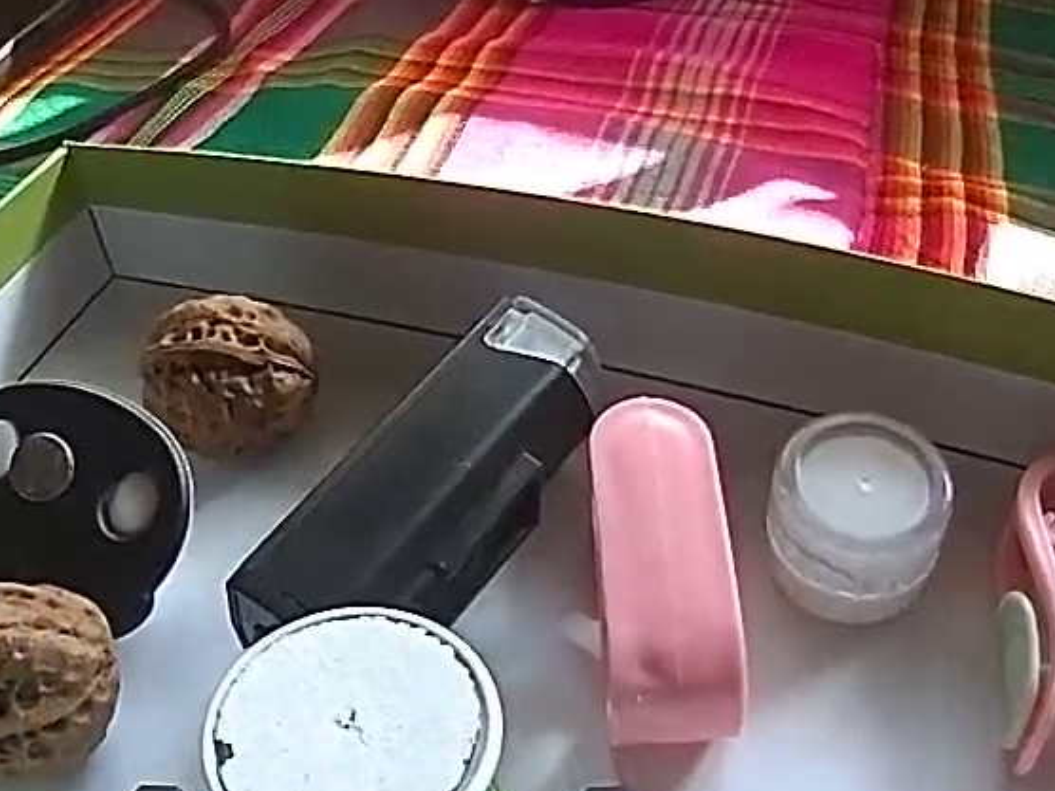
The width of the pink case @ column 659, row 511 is 1.8 cm.
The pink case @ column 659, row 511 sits 15.1 cm from the camera.
